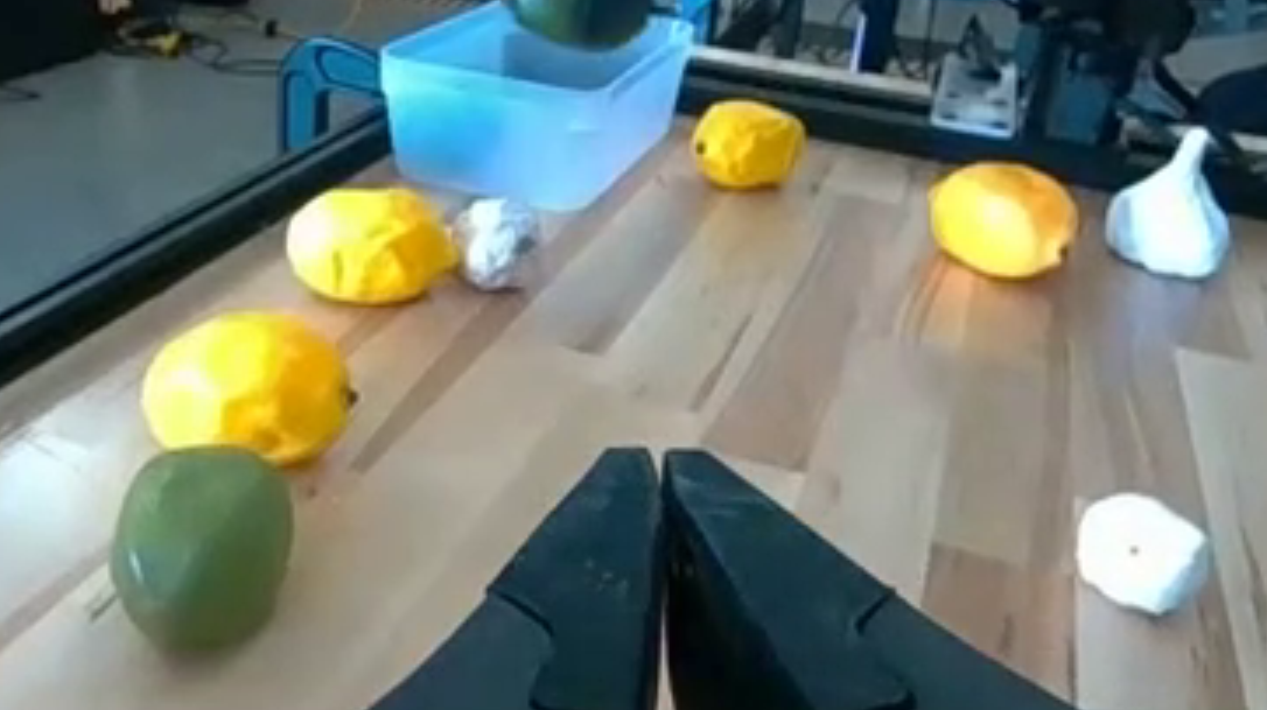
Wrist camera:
Which way should I slide the picture under the crop box to centre the green lime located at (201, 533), left or right?
=> right
The green lime sits toward which compass direction, west or east, if this photo was taken with the camera level and looking south?
=> east
